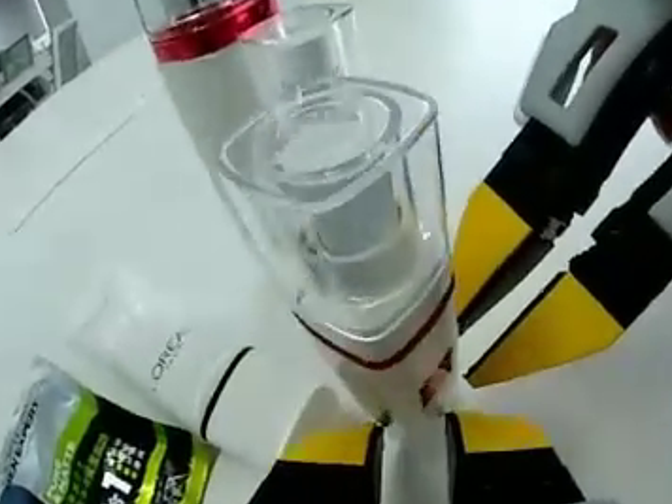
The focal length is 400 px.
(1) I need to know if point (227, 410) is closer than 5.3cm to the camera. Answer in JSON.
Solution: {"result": false}
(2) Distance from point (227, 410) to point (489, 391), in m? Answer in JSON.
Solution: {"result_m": 0.098}
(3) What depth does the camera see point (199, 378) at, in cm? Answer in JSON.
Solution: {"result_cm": 14.2}
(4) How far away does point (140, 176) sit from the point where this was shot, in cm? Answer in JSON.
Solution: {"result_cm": 31.5}
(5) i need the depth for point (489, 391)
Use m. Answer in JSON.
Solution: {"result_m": 0.140}
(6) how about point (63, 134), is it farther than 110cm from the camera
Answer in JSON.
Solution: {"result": false}
